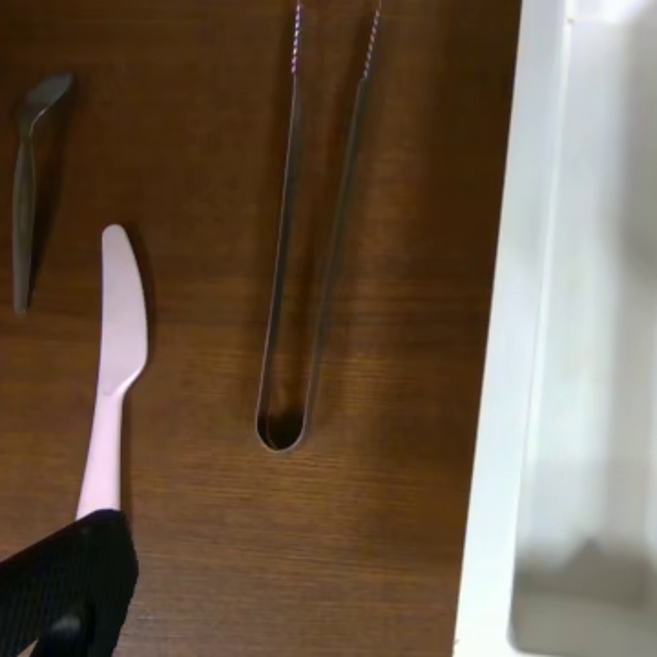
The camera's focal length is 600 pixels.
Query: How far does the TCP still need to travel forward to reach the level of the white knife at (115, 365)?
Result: 16.6 cm from the fingertips.
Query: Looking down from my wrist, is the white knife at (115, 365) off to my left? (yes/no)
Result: yes
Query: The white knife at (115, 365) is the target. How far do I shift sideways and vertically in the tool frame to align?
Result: Go 13.9 cm left and 6.2 cm down.
